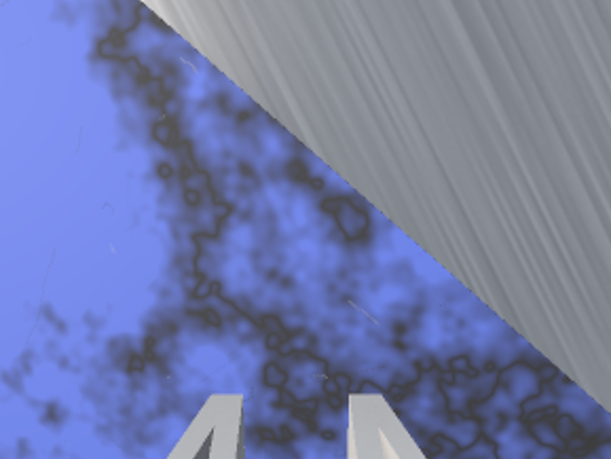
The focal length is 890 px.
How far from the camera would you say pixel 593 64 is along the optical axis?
12.3 centimetres

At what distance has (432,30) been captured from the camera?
0.415 ft

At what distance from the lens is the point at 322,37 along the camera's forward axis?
0.130 metres

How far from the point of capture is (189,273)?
14.2cm

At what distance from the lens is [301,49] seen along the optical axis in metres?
0.131

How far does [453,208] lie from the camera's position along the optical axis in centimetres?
13.1

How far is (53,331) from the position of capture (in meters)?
0.149

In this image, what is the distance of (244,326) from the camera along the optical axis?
0.141 metres

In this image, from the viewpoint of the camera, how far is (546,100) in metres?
0.125
